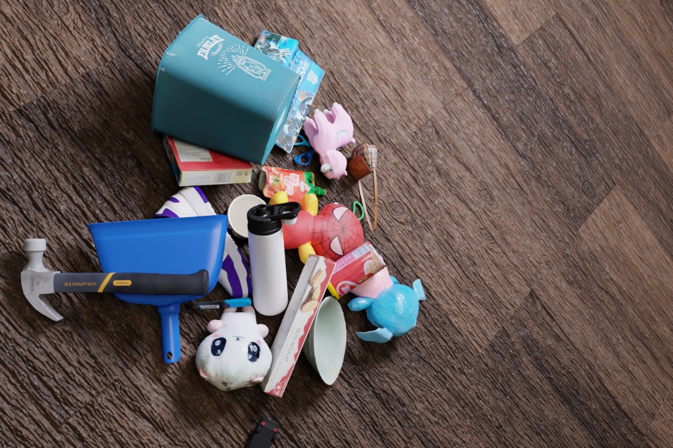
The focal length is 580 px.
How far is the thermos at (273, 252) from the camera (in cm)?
109.1
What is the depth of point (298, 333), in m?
1.086
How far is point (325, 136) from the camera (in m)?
1.249
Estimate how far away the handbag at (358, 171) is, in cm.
128.9
